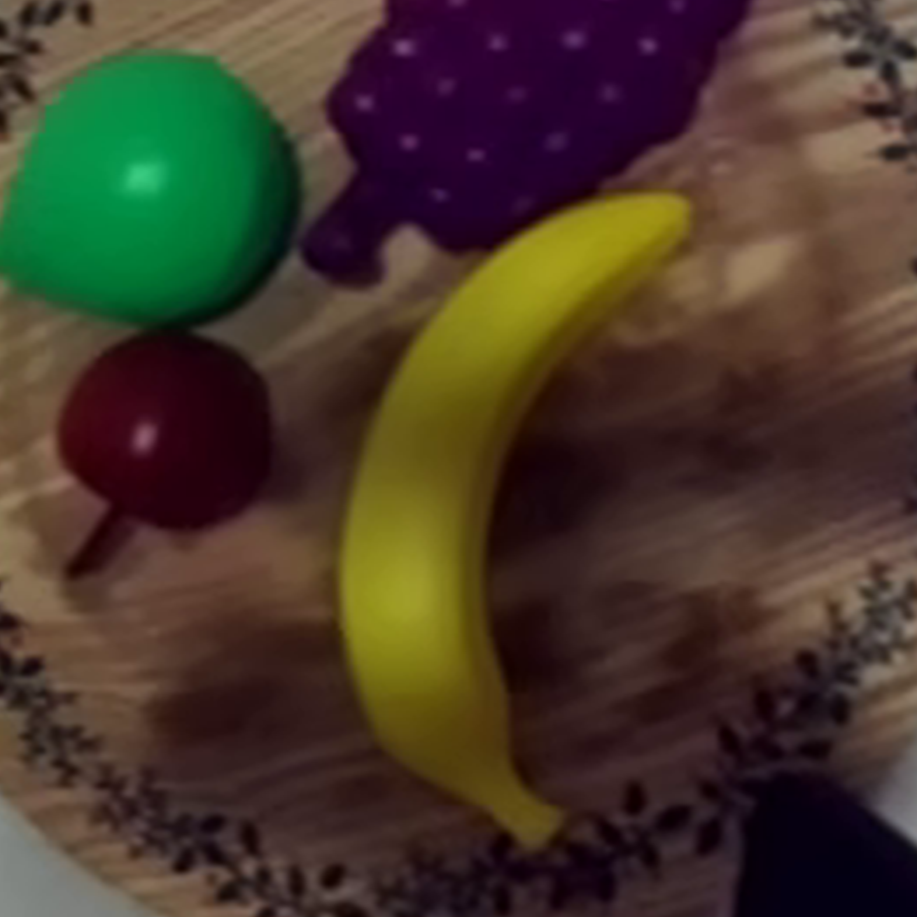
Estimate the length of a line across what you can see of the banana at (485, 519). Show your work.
Real size ~ 12.5 cm
Edges: (430, 781), (549, 220)
Size in the image = sqrt((549 - 430)**2 + (781 - 220)**2) = 573 px
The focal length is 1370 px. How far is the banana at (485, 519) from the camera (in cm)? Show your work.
Depth = focal length * real size / size in the image = 1370 * 12.5 / 573 = 29.9 cm
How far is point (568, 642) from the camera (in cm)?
31.2
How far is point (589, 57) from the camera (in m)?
0.269
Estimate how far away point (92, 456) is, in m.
0.300
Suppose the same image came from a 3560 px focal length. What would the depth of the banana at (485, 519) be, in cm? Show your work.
Depth = focal length * real size / size in the image = 3560 * 12.5 / 573 = 77.7 cm
